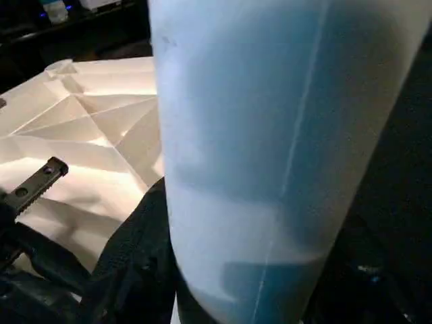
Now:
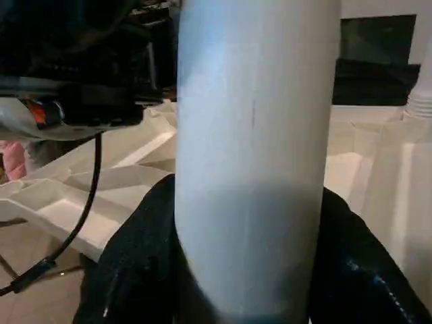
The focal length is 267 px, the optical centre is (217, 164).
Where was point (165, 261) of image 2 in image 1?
on the gripper
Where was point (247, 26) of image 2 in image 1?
out of view
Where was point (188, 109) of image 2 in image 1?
moved
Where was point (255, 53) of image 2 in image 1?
out of view
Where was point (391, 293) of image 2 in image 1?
on the gripper
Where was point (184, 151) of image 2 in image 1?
moved
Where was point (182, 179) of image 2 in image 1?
moved
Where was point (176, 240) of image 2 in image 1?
on the gripper
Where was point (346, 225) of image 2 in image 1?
on the gripper
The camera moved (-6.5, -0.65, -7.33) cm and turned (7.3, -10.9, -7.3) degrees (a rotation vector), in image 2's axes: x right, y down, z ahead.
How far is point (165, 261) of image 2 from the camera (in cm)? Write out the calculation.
Match in image 1: it moves with the camera, so can't triangulate
Depth by eye ≈ 6.7 cm
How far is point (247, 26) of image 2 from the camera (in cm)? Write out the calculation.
Match in image 1: out of view, so can't triangulate
Depth by eye ≈ 6.4 cm
